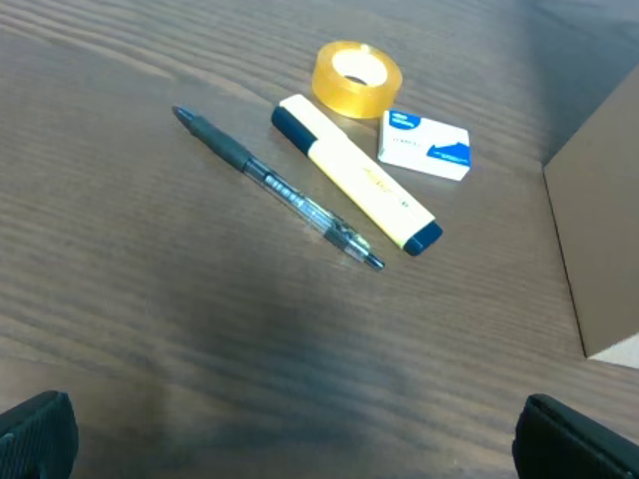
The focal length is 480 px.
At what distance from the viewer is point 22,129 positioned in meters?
0.238

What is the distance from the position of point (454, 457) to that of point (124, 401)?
0.447 ft

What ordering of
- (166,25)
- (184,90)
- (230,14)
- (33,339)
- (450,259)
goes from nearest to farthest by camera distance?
(33,339) → (450,259) → (184,90) → (166,25) → (230,14)

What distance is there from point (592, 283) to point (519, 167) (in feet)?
0.315

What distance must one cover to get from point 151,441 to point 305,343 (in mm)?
74

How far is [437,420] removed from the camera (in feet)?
0.683

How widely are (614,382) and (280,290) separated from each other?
0.172 meters

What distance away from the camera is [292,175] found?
26.5 cm

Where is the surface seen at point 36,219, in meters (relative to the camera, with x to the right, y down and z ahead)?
(-0.130, -0.009, 0.212)

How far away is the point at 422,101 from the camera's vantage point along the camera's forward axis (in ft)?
1.096

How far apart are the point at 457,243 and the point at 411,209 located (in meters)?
0.036

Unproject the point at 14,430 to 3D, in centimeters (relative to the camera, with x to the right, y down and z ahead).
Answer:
(-5.0, 3.1, 7.5)

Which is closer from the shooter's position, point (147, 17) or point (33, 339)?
point (33, 339)

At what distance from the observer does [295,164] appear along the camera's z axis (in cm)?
27.0

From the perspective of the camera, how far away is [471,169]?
307 mm

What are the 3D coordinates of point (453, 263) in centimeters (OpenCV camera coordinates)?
(7.1, 1.3, 26.0)

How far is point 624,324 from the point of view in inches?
8.94

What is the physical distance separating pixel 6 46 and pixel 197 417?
9.41 inches

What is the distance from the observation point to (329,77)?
29.4 cm

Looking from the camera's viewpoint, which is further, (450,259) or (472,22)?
(472,22)

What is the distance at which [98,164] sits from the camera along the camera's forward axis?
237mm

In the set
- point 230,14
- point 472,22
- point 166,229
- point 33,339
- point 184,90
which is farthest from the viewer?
point 472,22
